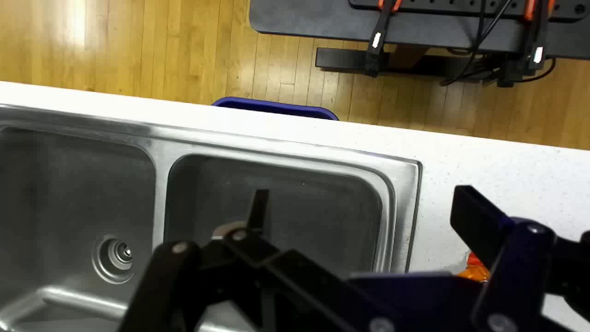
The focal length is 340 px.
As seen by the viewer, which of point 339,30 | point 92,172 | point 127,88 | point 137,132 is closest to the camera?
point 339,30

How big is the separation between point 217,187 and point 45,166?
0.407m

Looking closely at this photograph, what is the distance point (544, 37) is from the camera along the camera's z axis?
0.418 metres

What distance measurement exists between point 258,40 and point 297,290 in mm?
1431

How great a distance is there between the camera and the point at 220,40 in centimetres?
143.2

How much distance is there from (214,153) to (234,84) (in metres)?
0.959

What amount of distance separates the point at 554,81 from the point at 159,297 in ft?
4.942

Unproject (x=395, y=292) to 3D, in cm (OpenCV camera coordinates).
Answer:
(2.6, 3.4, 8.9)

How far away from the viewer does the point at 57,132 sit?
23.80 inches

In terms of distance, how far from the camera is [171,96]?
1.511 m

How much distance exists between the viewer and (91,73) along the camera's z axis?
157.8 cm

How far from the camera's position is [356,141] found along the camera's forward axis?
1.645 feet

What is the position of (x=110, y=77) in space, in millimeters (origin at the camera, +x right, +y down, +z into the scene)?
(-870, -392, 1560)

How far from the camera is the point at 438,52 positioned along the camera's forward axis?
1.220 meters

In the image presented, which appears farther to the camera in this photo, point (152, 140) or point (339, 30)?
point (152, 140)

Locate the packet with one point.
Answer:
(475, 271)

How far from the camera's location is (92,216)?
0.766m

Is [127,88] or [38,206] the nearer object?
[38,206]
